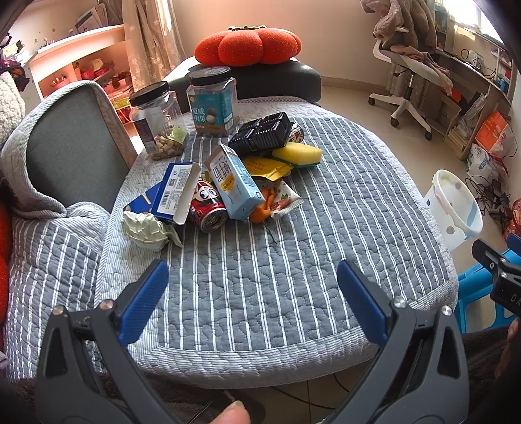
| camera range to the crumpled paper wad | 9.6 inches. |
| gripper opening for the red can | 2.1 inches. |
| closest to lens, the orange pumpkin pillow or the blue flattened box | The blue flattened box. |
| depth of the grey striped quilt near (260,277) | 10.1 inches. |
